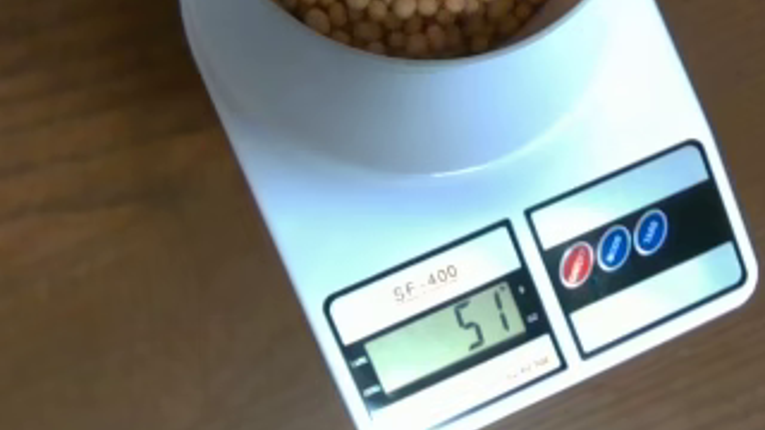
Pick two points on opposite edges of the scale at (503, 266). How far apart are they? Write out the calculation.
Physical size ≈ 15.1 cm
Opposite edges: (254, 198), (663, 22)
Size in pixels = √((663 - 254)² + (198 - 22)²) = 445 px
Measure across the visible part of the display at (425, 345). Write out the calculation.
Physical size ≈ 5.0 cm
Opposite edges: (376, 367), (514, 307)
Size in pixels = √((514 - 376)² + (367 - 307)²) = 150 px
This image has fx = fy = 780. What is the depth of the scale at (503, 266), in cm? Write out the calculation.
Depth = focal length · physical size / size in pixels = 780 · 15.1 / 445 = 26.5 cm
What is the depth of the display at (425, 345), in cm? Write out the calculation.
Depth = focal length · physical size / size in pixels = 780 · 5.0 / 150 = 26.0 cm
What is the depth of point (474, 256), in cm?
25.8
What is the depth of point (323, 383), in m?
0.27
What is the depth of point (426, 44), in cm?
22.4
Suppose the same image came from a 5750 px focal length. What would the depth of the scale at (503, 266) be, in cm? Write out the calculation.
Depth = focal length · physical size / size in pixels = 5750 · 15.1 / 445 = 195.1 cm
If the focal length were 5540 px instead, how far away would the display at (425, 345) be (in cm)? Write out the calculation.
Depth = focal length · physical size / size in pixels = 5540 · 5.0 / 150 = 184.7 cm
